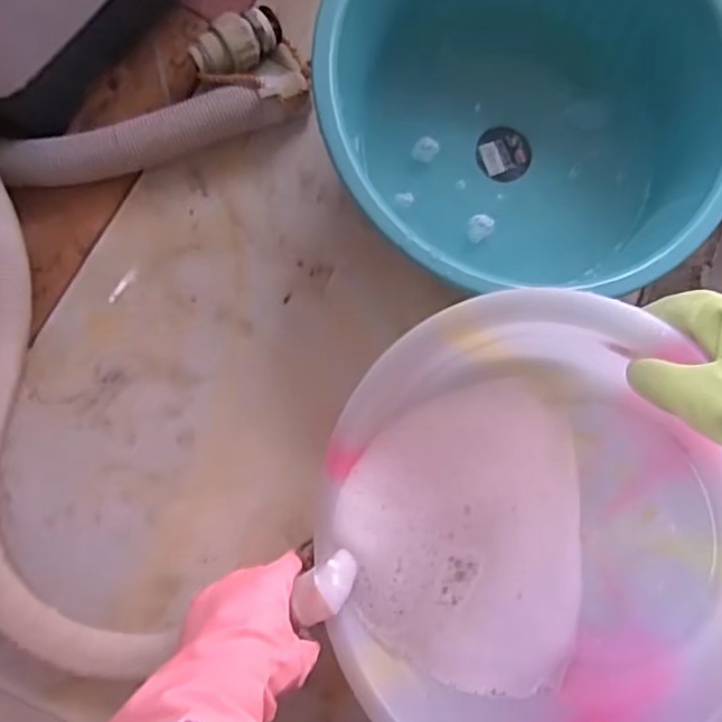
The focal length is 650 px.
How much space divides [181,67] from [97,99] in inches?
3.10

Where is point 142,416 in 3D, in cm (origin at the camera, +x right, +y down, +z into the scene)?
(-18.6, 5.3, 59.4)

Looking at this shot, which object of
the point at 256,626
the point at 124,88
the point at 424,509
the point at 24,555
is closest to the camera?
the point at 256,626

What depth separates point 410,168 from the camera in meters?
0.611

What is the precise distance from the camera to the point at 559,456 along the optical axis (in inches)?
19.95

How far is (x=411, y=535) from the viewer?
50.5 centimetres

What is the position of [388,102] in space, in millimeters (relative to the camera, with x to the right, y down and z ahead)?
(30, -225, 604)

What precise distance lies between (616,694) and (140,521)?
42.0 centimetres

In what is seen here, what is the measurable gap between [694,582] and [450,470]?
20.1 centimetres

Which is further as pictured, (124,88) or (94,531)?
(124,88)

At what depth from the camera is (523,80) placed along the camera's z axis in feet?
1.996

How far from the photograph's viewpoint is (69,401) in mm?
593

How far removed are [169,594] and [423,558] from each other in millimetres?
229

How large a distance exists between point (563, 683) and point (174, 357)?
17.02 inches

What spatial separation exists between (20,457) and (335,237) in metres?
0.329

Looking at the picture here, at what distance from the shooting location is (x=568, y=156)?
61.7 centimetres

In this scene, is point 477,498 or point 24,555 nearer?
point 477,498

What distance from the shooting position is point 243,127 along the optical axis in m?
0.611

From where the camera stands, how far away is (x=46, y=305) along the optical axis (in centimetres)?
60.4

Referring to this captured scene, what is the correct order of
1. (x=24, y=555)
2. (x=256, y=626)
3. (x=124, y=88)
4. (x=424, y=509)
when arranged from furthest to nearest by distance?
1. (x=124, y=88)
2. (x=24, y=555)
3. (x=424, y=509)
4. (x=256, y=626)

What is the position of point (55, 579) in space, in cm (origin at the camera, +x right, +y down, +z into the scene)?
(-25.2, 18.6, 56.4)

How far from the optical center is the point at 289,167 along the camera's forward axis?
631 mm
